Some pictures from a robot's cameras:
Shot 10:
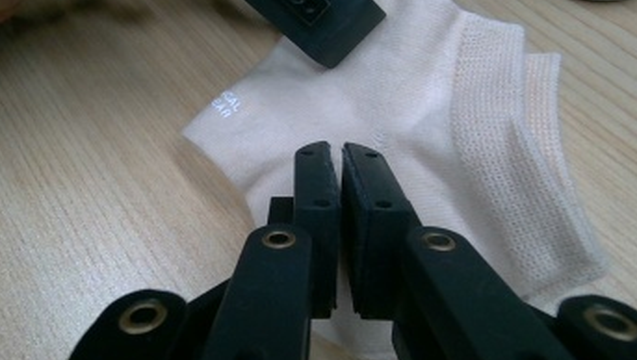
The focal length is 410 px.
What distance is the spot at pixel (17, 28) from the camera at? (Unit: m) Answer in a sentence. The camera sees the spot at pixel (17, 28) at a depth of 0.149 m.
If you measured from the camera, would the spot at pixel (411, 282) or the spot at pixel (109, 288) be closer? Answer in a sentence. Looking at the spot at pixel (411, 282) and the spot at pixel (109, 288), what sits nearer the lens is the spot at pixel (411, 282).
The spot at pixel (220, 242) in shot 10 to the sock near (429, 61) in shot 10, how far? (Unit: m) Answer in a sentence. The spot at pixel (220, 242) in shot 10 and the sock near (429, 61) in shot 10 sit about 0.074 m from each other.
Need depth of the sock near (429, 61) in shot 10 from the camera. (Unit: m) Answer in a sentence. The sock near (429, 61) in shot 10 is at a depth of 0.102 m.
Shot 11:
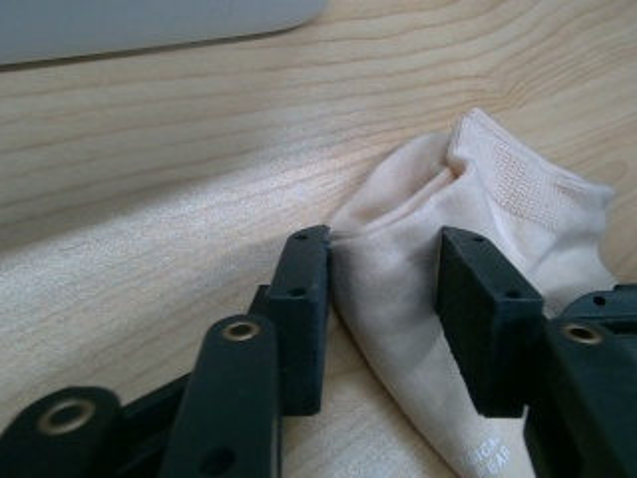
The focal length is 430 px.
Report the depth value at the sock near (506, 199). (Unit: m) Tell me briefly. The sock near (506, 199) is at a depth of 0.116 m.
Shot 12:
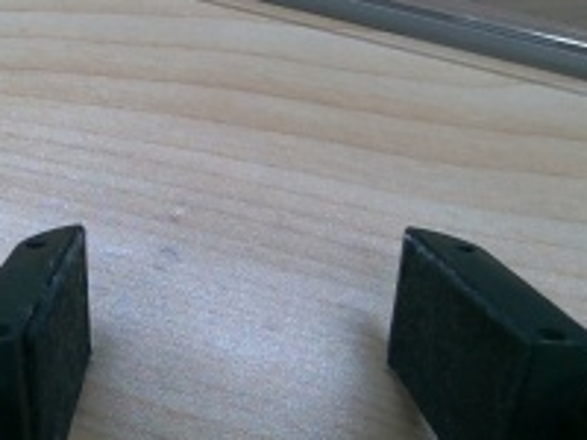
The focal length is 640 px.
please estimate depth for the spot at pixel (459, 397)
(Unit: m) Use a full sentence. The camera's distance to the spot at pixel (459, 397) comes out to 0.075 m.
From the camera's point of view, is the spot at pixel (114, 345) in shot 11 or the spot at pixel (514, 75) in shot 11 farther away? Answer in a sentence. As for the spot at pixel (514, 75) in shot 11 and the spot at pixel (114, 345) in shot 11, the farther away is the spot at pixel (514, 75) in shot 11.
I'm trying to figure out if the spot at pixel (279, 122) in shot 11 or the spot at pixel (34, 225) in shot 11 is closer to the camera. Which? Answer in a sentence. Of the two, the spot at pixel (279, 122) in shot 11 and the spot at pixel (34, 225) in shot 11, the one nearest the camera is the spot at pixel (34, 225) in shot 11.
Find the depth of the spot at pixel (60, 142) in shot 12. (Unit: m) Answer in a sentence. The range from the camera to the spot at pixel (60, 142) in shot 12 is 0.125 m.
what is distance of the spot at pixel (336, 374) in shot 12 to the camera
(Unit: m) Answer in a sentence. The camera sees the spot at pixel (336, 374) in shot 12 at a depth of 0.107 m.
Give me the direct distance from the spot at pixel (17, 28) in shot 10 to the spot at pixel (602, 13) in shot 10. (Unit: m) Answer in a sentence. In the real scene, the spot at pixel (17, 28) in shot 10 and the spot at pixel (602, 13) in shot 10 are separated by 0.226 m, point to point.
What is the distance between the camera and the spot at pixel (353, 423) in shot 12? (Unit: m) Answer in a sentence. The camera is separated from the spot at pixel (353, 423) in shot 12 by 0.103 m.
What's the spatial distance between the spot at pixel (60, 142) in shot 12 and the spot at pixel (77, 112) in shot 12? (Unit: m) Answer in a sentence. Going straight from the spot at pixel (60, 142) in shot 12 to the spot at pixel (77, 112) in shot 12 covers 0.008 m.
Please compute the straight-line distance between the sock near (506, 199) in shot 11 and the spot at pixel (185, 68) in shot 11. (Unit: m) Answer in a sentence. Going straight from the sock near (506, 199) in shot 11 to the spot at pixel (185, 68) in shot 11 covers 0.097 m.
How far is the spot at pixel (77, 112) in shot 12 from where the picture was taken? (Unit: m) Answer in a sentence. Seen from the camera, the spot at pixel (77, 112) in shot 12 lies at a depth of 0.130 m.
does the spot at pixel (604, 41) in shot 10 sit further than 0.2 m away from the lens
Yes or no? No.
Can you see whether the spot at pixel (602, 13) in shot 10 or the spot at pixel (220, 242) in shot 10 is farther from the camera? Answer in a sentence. Of the spot at pixel (602, 13) in shot 10 and the spot at pixel (220, 242) in shot 10, the one farther from the camera is the spot at pixel (602, 13) in shot 10.
